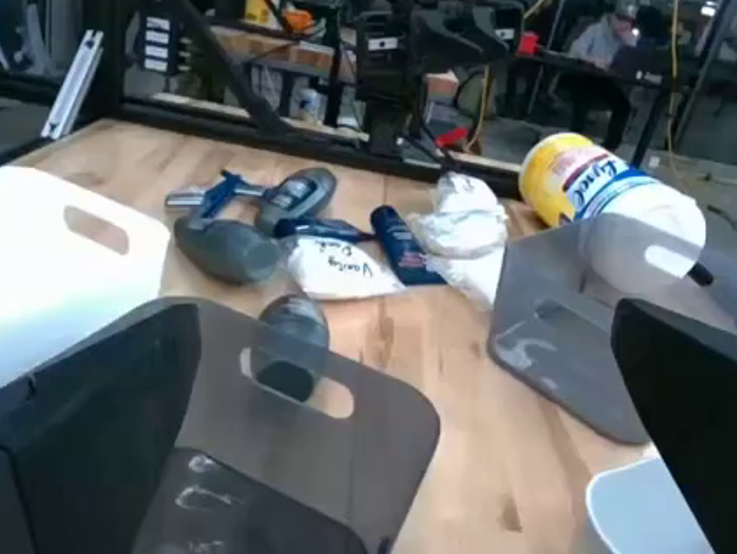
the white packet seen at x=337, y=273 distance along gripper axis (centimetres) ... 30.0
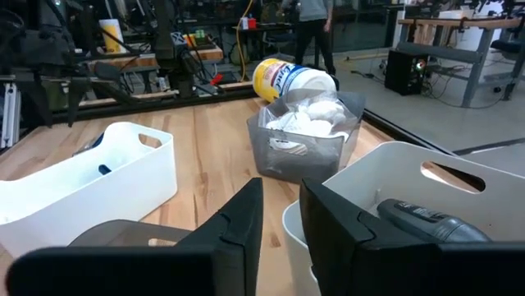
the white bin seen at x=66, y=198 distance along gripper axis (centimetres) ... 11.8
